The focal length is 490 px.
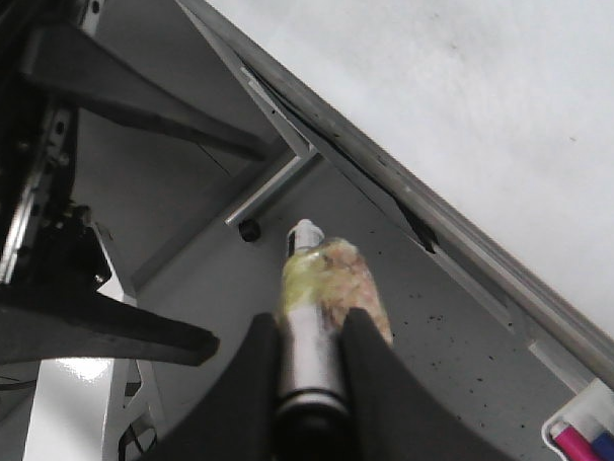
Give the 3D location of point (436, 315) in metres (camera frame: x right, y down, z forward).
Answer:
(0.296, 0.195, 1.148)

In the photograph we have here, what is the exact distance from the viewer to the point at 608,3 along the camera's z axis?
187mm

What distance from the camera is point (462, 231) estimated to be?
0.28 m

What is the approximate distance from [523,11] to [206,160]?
3.856ft

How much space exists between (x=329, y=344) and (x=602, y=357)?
185 millimetres

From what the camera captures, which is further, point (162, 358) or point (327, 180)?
point (327, 180)

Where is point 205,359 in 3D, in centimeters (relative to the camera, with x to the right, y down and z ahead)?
(-3.4, 4.3, 16.7)

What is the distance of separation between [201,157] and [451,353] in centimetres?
78.5

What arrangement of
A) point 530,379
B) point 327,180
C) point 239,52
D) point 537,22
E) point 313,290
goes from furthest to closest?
1. point 327,180
2. point 530,379
3. point 239,52
4. point 537,22
5. point 313,290

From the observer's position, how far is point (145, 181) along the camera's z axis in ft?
4.23

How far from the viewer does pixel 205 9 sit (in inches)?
18.74

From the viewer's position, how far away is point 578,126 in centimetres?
21.0

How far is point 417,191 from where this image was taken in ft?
0.98

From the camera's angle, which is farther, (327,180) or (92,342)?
(327,180)

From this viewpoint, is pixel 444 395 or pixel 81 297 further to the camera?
pixel 444 395

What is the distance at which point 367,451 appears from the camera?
67 millimetres

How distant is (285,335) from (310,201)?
133.3cm

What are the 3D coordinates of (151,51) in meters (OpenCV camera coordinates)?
(-0.324, -0.374, 1.029)

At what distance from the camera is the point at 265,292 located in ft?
4.50

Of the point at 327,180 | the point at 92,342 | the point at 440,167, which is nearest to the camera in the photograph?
the point at 92,342

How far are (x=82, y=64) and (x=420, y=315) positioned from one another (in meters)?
1.10

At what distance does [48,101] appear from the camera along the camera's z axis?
0.17 m

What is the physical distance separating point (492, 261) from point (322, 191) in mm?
1171
